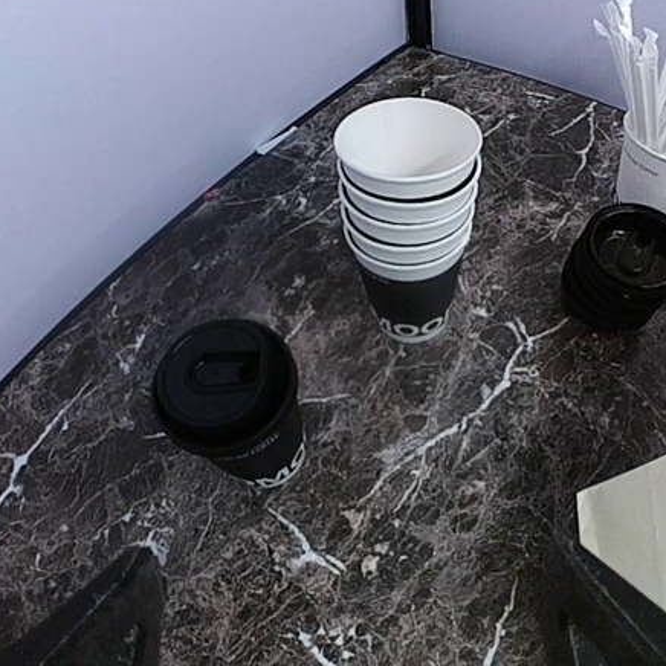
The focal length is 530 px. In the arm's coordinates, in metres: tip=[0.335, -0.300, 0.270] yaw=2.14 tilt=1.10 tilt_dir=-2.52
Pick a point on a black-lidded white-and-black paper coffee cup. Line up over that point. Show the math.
Black-lidded white-and-black paper coffee cup: at (225, 384)
Where the gripper would land: (392, 635)
Gap right in the image ≈ -0.082 m
Gap up in the image ≈ 0.127 m
Image right, in the arm's axes = (cos(yaw), sin(yaw)) = (cos(2.14), sin(2.14)) = (-0.539, 0.842)
Image up, in the arm's axes = (-sin(yaw), cos(yaw)) = (-0.842, -0.539)
Move = gap right × image right + gap up × image up = -0.082 × (-0.539, 0.842) + 0.127 × (-0.842, -0.539) = (-0.063, -0.137) m
Target = tip + move = (0.335, -0.300) + (-0.063, -0.137) = (0.272, -0.437) m
Length of the move = √((-0.063)² + (-0.137)²) = 0.151 m
Lined up before the move (within 0.02 m)? 0.151 ≥ 0.02, so no
